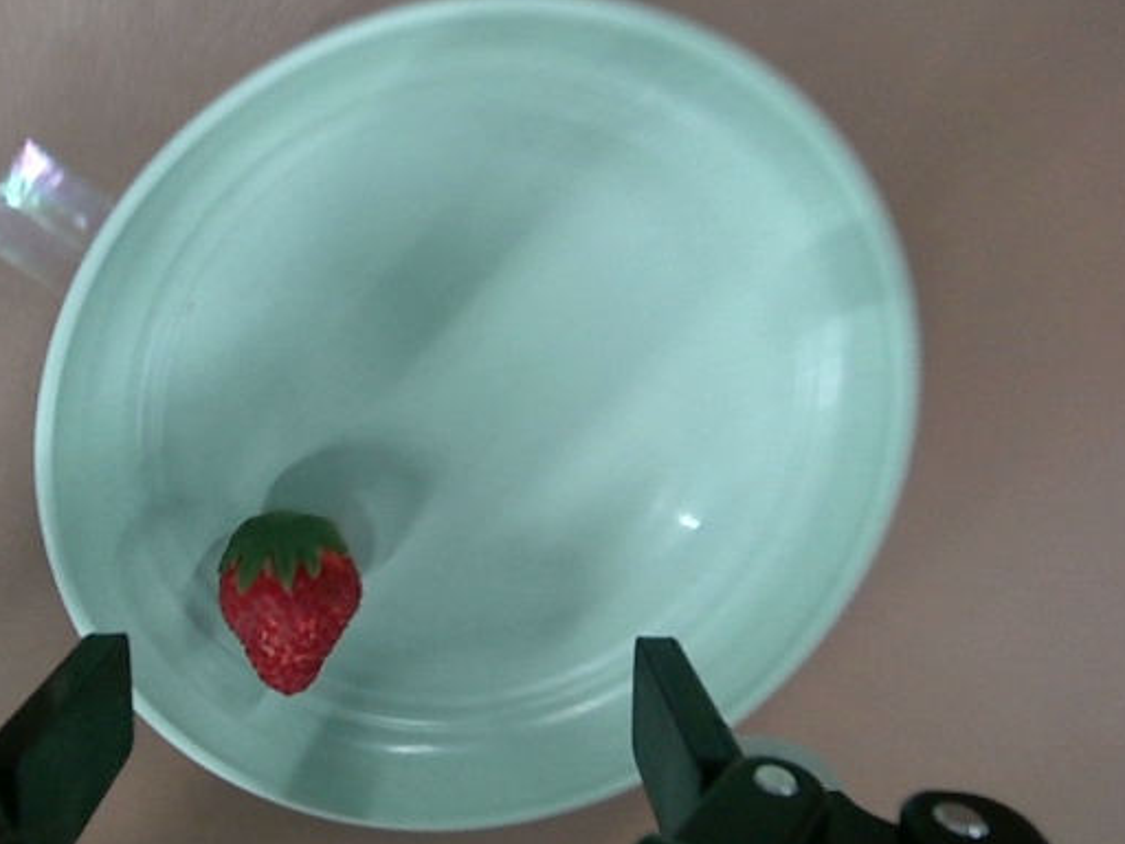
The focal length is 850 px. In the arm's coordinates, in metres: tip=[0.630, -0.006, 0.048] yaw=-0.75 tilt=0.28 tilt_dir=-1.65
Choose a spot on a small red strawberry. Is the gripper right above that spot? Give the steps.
Small red strawberry: at (288, 576)
Spot straight below the gripper: (363, 529)
Offset right in the image ≈ -0.017 m
Offset up in the image ≈ 0.006 m, ignoring height (the point only appears below the landing spot because of the viewpoint)
Image right, in the arm's axes = (cos(yaw), sin(yaw)) = (cos(-0.75), sin(-0.75)) = (0.732, -0.682)
Image up, in the arm's axes = (-sin(yaw), cos(yaw)) = (0.682, 0.732)
Move = offset right * image right + offset up * image up = -0.017 * (0.732, -0.682) + 0.006 * (0.682, 0.732) = (-0.008, 0.016) m
New position = tip + move = (0.630, -0.006) + (-0.008, 0.016) = (0.622, 0.010) m
Distance to move = sqrt((-0.008)^2 + 0.016^2) = 0.018 m
Lined up (within 0.02 m)? 0.018 < 0.02, so yes
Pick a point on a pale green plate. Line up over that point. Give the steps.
Pale green plate: at (513, 284)
Spot straight below the gripper: (363, 529)
Offset right in the image ≈ 0.038 m
Offset up in the image ≈ 0.059 m
Image right, in the arm's axes = (cos(yaw), sin(yaw)) = (cos(-0.75), sin(-0.75)) = (0.732, -0.682)
Image up, in the arm's axes = (-sin(yaw), cos(yaw)) = (0.682, 0.732)
Move = offset right * image right + offset up * image up = 0.038 * (0.732, -0.682) + 0.059 * (0.682, 0.732) = (0.068, 0.017) m
New position = tip + move = (0.630, -0.006) + (0.068, 0.017) = (0.698, 0.011) m
Distance to move = sqrt(0.068^2 + 0.017^2) = 0.070 m
Lined up before moving (within 0.02 m)? 0.070 >= 0.02, so no
